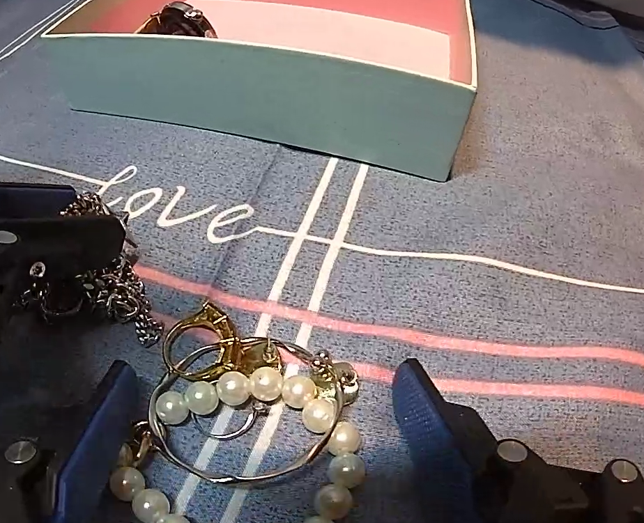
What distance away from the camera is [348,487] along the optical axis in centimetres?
10.2

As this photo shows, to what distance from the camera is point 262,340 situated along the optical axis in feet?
0.43

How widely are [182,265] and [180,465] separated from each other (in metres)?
0.07

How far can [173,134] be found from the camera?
0.18 meters

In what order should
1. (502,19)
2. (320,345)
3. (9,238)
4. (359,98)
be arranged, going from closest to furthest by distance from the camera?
(9,238)
(320,345)
(359,98)
(502,19)

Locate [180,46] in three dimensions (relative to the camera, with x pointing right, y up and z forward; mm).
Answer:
(-55, 88, 153)

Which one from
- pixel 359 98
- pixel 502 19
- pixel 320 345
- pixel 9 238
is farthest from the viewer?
pixel 502 19

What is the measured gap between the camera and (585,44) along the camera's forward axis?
258mm

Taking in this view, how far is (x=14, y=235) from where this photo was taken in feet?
0.28

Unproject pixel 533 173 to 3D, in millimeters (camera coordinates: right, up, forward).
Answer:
(98, 39, 177)

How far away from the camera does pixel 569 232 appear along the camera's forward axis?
0.16m

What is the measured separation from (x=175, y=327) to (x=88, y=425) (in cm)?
5.6

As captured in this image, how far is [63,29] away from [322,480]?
0.758 ft

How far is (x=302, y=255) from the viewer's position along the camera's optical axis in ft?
0.49

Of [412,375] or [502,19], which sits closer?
[412,375]

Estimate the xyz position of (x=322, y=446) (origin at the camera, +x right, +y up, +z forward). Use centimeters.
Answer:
(0.1, -5.1, 11.0)

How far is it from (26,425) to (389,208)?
151 mm

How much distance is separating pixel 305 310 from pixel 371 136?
7.7 centimetres

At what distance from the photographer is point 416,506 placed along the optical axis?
0.330ft

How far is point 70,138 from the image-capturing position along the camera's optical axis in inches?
7.03

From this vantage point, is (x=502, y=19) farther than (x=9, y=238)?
Yes

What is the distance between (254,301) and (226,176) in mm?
59

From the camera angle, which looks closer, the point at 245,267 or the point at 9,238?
the point at 9,238
